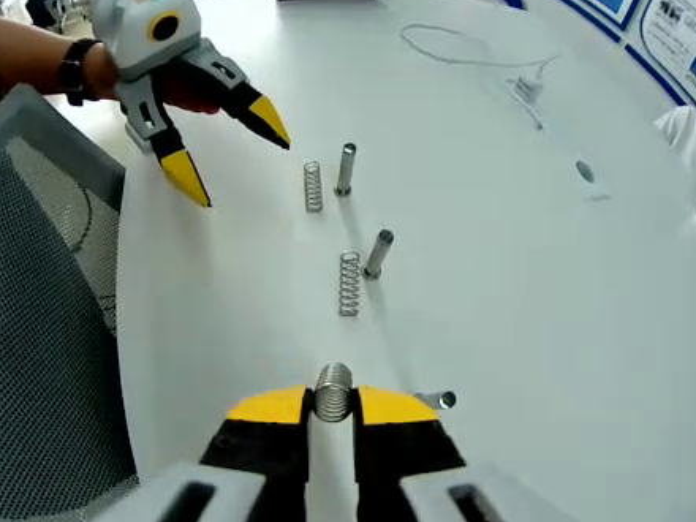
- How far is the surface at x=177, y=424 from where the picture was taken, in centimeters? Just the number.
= 20.4
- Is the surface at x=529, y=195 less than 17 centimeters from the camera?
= No.
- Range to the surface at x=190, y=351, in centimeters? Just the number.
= 23.0
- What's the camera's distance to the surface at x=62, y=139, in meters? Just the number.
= 0.213
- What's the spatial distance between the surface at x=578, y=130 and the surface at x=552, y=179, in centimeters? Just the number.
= 18.8
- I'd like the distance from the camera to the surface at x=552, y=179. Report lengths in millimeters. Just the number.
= 370
